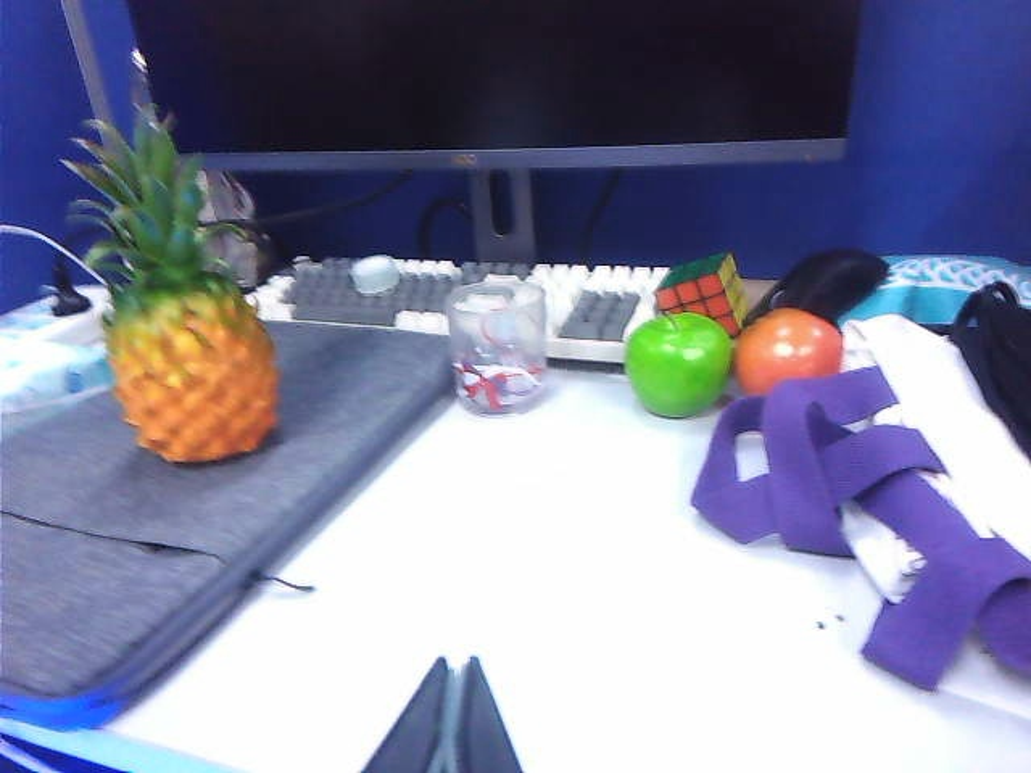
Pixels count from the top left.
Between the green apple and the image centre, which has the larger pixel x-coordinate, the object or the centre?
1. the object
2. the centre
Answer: 1.
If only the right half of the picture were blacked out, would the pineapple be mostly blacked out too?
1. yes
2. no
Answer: 2.
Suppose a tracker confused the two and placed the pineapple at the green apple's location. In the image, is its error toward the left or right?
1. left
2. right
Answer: 2.
